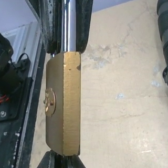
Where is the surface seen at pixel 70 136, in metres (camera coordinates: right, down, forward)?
(-0.007, 0.026, 0.109)

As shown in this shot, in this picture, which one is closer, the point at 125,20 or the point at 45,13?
the point at 45,13

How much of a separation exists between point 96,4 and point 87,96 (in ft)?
1.142

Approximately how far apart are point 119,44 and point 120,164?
301 millimetres

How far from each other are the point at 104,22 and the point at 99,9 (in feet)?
0.296

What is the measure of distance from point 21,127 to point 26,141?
4.0 cm

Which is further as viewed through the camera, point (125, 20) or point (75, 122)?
point (125, 20)

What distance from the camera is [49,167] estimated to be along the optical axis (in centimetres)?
9.9

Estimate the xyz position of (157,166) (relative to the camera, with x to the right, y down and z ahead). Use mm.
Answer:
(109, 124, 340)

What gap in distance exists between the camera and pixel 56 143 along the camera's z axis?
11.4 cm

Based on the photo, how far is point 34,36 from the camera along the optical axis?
0.708 meters

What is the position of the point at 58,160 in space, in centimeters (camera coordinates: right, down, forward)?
(-1.3, 3.9, 11.2)

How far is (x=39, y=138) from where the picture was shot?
0.442 m

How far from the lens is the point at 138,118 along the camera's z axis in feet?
1.332

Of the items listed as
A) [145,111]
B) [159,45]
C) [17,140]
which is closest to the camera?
[145,111]

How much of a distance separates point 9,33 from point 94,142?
1.799 feet

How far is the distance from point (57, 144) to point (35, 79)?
0.473 metres

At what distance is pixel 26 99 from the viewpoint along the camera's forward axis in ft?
1.723

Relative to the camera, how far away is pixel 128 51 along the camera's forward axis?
0.533m

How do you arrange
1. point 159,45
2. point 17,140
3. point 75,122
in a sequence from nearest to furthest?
point 75,122, point 17,140, point 159,45

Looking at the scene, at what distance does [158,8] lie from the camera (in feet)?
1.786

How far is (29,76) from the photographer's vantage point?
1.906 ft

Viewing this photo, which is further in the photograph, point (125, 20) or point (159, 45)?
point (125, 20)
